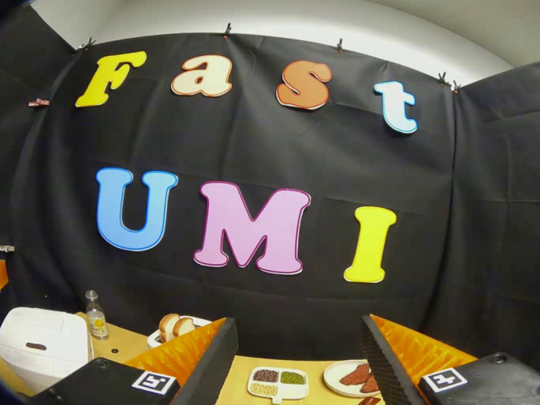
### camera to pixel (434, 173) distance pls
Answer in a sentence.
Seen from the camera, pixel (434, 173) lies at a depth of 88.0 centimetres.

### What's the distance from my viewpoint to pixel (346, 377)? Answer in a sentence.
From the lens, pixel (346, 377) is about 52.9 centimetres away.

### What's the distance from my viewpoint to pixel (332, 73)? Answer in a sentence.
The distance between the lens and pixel (332, 73) is 89.4 centimetres.

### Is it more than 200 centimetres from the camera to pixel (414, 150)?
no

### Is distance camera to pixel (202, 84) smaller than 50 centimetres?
no

